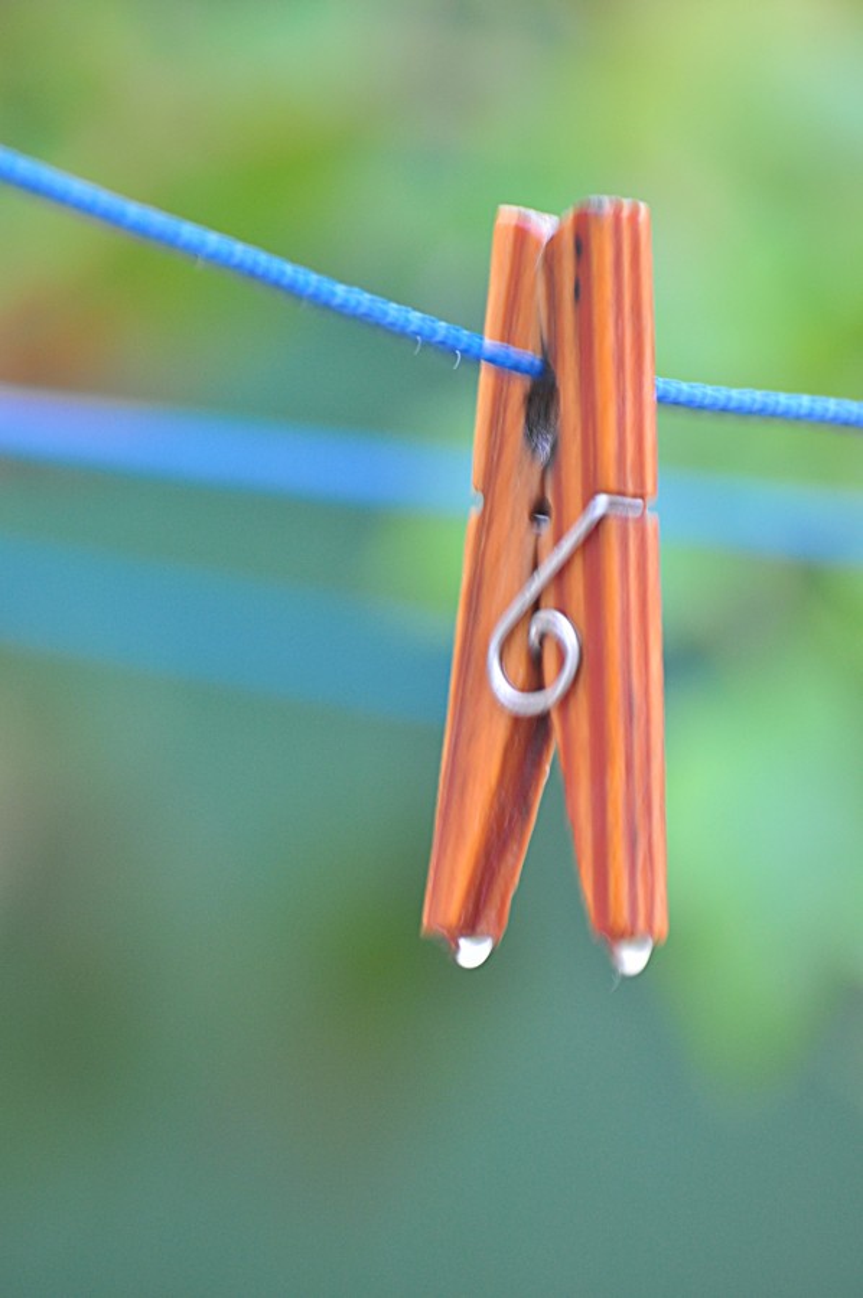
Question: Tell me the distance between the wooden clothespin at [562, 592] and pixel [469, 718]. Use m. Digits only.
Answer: 0.017

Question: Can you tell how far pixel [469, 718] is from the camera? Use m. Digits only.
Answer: 0.276

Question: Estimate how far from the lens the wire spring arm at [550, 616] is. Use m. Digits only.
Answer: 0.268

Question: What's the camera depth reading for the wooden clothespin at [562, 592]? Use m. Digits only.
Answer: 0.268

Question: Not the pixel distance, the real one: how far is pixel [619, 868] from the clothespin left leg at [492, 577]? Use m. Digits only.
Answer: 0.033

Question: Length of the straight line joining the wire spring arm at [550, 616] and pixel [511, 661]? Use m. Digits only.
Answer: 0.007

